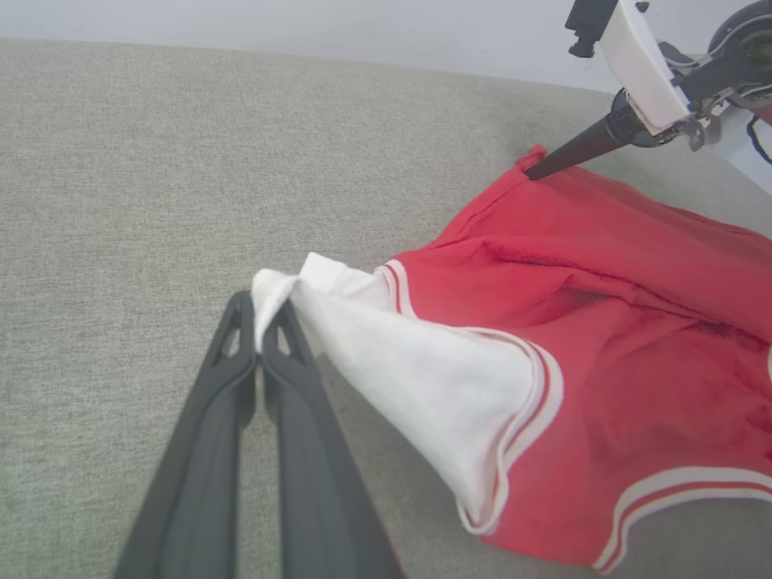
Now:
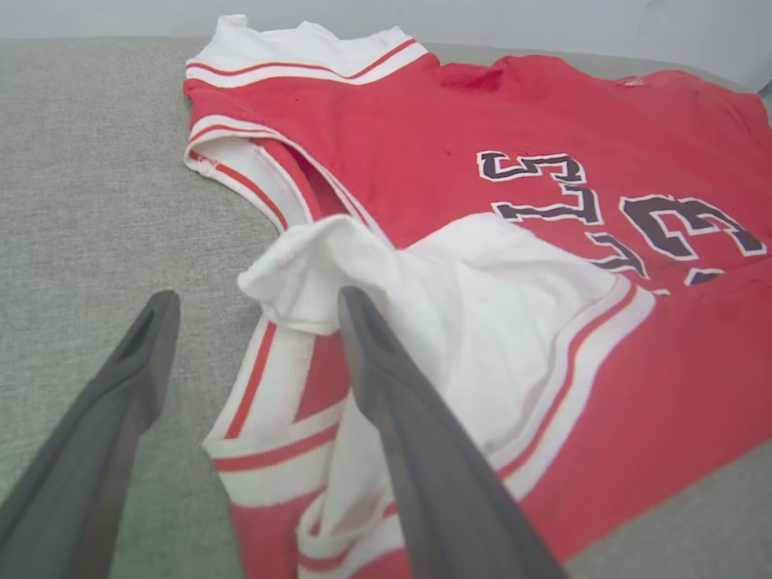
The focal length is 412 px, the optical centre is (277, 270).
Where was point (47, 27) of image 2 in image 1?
[64, 27]
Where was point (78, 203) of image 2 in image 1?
[85, 154]
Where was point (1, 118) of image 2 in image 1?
[32, 95]
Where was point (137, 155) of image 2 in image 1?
[128, 127]
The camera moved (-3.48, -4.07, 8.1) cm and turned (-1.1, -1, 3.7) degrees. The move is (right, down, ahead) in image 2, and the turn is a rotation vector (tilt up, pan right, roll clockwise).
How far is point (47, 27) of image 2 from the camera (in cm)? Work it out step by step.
Match in image 1: (64, 27)
Lens distortion: small
With the camera's turn undone = (64, 27) rotated by (1.1, 1, -3.7) degrees = (55, 33)
Disparity in x = 55 − 47 = 8 px, too small to triangulate
Estimated depth ≈ 43.1 cm
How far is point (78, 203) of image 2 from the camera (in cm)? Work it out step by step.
Match in image 1: (85, 154)
Lens distortion: small
With the camera's turn undone = (85, 154) rotated by (1.1, 1, -3.7) degrees = (85, 159)
Disparity in y = 159 − 203 = -44 px
Pixels from centre = 159 − 270 = -111 px
Depth = (focal length × move down − pixels from centre × move ahead) ÷ disparity = (412 × (-4.07) − (-111) × 8.1) ÷ (-44) = (-1676.84 − (-899.1)) ÷ (-44) = -777.74 ÷ (-44) = 17.7 cm
